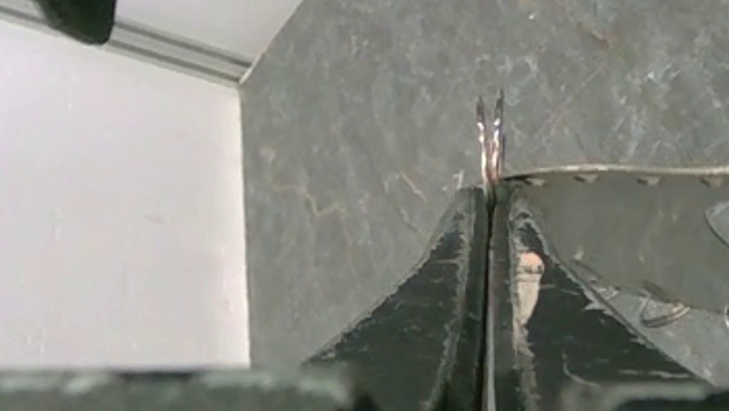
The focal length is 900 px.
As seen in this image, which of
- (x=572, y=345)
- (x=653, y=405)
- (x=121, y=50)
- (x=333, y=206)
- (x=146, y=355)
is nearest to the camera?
(x=653, y=405)

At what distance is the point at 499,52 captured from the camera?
0.644 metres

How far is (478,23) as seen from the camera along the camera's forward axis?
67.3 centimetres

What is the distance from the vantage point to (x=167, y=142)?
3.302ft

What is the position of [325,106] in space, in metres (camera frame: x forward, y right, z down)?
(0.865, -0.035, -0.095)

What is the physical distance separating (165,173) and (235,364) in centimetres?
22.0

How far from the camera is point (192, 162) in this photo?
3.307ft

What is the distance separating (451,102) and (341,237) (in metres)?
0.168

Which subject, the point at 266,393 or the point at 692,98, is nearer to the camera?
the point at 266,393

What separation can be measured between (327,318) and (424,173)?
0.532 feet

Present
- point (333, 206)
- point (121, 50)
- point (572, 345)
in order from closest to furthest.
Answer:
point (572, 345) < point (333, 206) < point (121, 50)

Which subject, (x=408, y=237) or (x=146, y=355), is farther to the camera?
(x=146, y=355)

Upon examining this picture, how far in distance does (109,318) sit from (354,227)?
255 millimetres

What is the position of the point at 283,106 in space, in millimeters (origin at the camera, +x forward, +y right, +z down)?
(945, -81, -103)

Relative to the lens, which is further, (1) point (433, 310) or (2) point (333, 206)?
(2) point (333, 206)

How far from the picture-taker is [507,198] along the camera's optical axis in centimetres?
13.9

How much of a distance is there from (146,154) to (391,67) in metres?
0.332

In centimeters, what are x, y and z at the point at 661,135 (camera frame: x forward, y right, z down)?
(49.5, 17.0, -3.9)

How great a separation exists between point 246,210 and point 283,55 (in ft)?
0.554

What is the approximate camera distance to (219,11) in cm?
102.7

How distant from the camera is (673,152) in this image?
485mm

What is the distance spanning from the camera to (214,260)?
957mm

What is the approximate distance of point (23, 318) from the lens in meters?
0.835
